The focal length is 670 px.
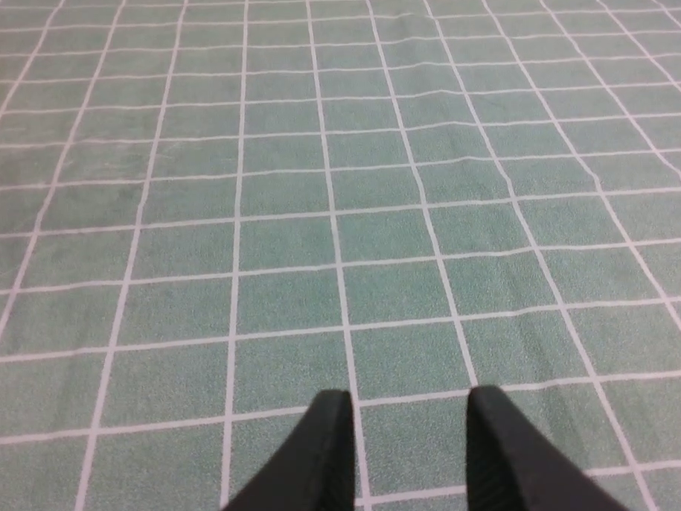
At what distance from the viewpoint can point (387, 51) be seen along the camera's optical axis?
0.485 metres

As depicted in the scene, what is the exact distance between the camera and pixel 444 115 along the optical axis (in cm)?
41.7

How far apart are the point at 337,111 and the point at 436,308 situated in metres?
0.177

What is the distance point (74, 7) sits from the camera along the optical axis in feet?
1.804

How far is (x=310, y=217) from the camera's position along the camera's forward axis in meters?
0.345

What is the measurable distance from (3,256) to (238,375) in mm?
140

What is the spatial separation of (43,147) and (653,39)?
42.4 centimetres

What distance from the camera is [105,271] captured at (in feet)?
1.047

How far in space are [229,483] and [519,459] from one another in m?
0.170

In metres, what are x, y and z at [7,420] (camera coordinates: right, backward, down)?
(-0.123, -0.260, 0.062)

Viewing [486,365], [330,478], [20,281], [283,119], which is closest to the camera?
[330,478]

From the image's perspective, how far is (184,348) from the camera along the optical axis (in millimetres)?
283

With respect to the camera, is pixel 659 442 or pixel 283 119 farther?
pixel 283 119

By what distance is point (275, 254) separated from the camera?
0.325 meters

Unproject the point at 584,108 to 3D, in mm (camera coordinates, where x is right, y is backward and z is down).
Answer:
(154, -420, -93)

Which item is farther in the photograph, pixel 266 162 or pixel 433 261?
pixel 266 162

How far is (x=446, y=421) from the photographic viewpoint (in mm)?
251

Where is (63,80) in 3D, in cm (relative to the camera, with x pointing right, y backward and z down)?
(-18.2, -46.0, -11.5)

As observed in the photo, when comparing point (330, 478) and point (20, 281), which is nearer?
point (330, 478)

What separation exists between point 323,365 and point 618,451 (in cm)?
11.6

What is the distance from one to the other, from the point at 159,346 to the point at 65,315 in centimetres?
4.7

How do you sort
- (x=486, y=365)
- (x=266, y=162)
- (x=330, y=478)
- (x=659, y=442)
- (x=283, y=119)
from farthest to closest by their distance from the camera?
1. (x=283, y=119)
2. (x=266, y=162)
3. (x=486, y=365)
4. (x=659, y=442)
5. (x=330, y=478)

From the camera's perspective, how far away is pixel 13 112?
16.97 inches
